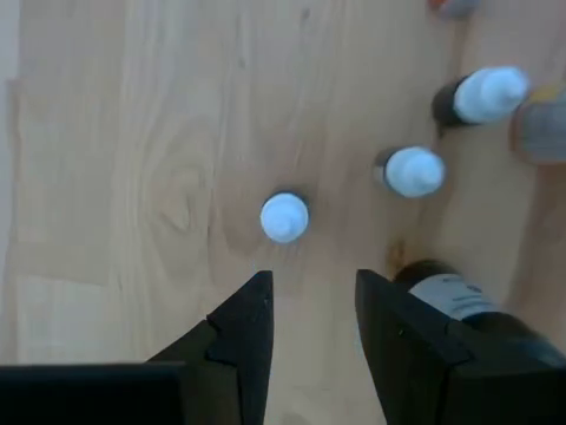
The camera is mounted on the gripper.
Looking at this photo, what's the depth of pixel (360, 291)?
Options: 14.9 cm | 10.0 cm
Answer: 10.0 cm
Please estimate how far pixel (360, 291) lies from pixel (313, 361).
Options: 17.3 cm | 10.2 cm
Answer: 10.2 cm
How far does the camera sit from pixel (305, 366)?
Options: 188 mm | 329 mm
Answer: 188 mm
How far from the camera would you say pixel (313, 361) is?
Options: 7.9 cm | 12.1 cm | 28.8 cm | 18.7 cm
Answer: 18.7 cm
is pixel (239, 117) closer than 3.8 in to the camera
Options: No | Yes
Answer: No
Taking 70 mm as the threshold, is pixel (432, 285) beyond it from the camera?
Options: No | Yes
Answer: Yes
